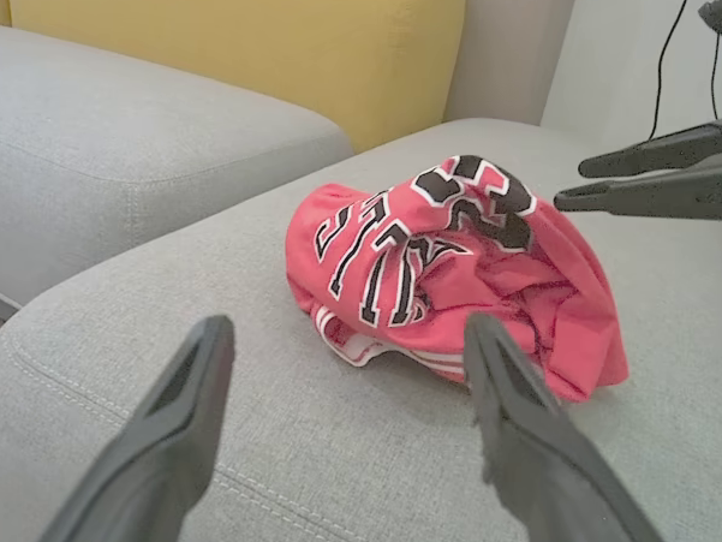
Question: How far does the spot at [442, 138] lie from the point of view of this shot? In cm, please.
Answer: about 100.2 cm

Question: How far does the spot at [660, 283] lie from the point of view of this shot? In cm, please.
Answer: about 58.1 cm

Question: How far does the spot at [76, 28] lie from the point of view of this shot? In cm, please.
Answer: about 143.2 cm

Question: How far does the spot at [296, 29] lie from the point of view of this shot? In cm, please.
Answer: about 113.3 cm

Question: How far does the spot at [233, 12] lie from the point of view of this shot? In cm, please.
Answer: about 119.2 cm

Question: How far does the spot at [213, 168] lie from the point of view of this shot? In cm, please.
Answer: about 78.0 cm

